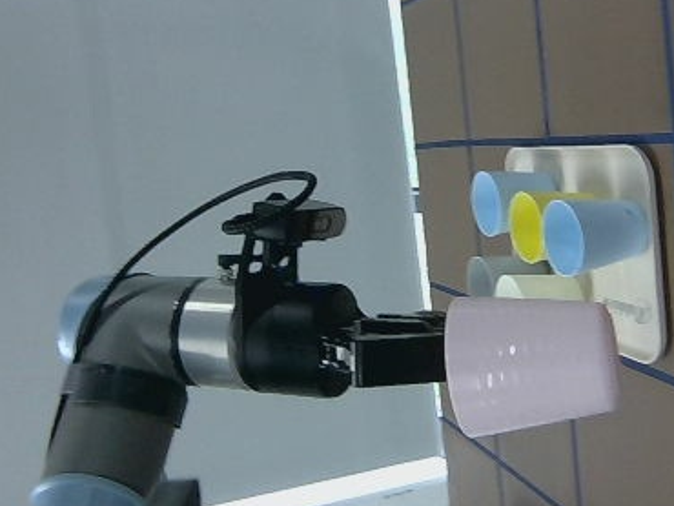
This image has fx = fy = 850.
Estimate the real-world distance between the spot at pixel [359, 131] and the spot at pixel [106, 159].
a: 90 cm
b: 58 cm
c: 140 cm
Answer:
b
Please tell me the depth of the spot at pixel [359, 131] as seen from the camera.
a: 201 cm
b: 133 cm
Answer:
a
distance camera the spot at pixel [40, 35]
a: 28 cm
b: 52 cm
c: 184 cm
d: 98 cm
Answer:
c
